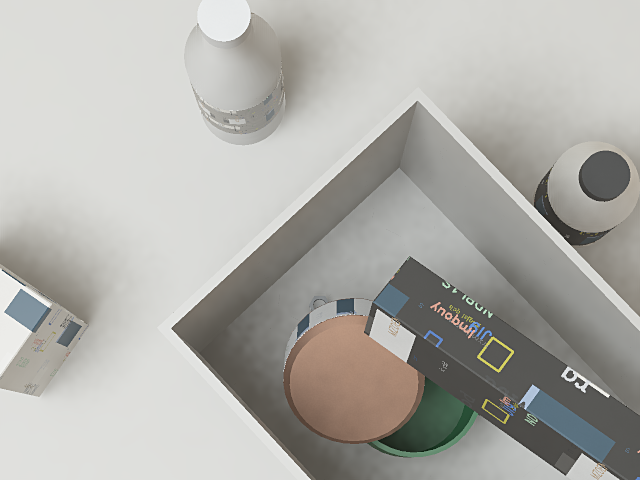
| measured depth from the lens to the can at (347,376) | 98.1 cm |
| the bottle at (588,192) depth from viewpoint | 101.4 cm |
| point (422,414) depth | 111.9 cm |
